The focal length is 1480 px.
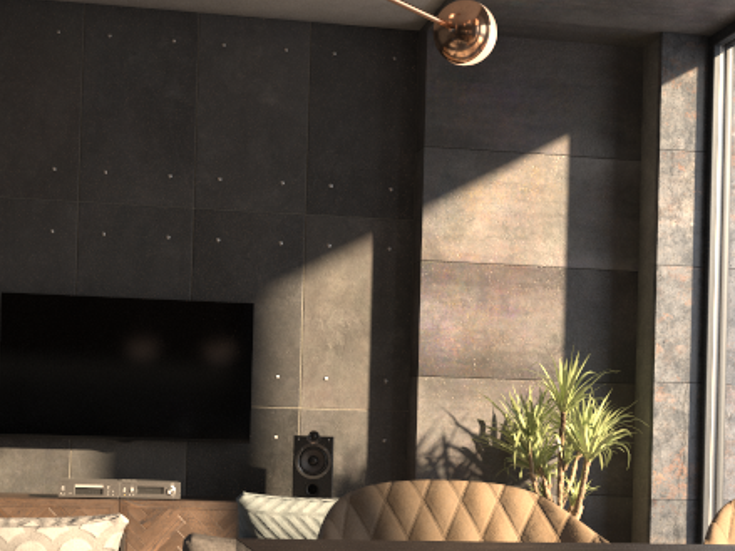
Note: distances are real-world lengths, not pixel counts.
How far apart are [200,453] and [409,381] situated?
1172 mm

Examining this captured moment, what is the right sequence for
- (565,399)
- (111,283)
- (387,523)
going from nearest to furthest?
(387,523)
(565,399)
(111,283)

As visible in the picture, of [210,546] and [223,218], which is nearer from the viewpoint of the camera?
[210,546]

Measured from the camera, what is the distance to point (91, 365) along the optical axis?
24.4ft

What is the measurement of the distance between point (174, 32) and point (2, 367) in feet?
6.36

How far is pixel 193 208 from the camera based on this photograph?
7713 mm

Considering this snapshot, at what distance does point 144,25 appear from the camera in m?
7.75

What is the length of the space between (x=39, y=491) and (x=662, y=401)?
126 inches

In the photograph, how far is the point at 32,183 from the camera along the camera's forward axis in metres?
7.56

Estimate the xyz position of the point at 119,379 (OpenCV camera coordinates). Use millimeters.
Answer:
(-1253, 527, 7467)

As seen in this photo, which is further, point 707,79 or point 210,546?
point 707,79

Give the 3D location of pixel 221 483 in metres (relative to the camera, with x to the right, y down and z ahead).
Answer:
(-0.75, 1.08, 7.60)

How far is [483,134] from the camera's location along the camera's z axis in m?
7.85

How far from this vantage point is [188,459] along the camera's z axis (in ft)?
24.9

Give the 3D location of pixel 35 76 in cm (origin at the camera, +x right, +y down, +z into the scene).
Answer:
(-168, -100, 762)

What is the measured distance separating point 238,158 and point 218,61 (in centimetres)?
51

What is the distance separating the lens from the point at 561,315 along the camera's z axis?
25.7 feet

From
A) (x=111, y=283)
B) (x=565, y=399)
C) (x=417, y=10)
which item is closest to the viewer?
(x=417, y=10)

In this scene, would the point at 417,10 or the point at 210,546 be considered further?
the point at 417,10

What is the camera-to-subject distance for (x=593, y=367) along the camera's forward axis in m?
7.85

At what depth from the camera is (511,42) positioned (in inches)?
312

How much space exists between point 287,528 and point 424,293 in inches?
184

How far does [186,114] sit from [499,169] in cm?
166
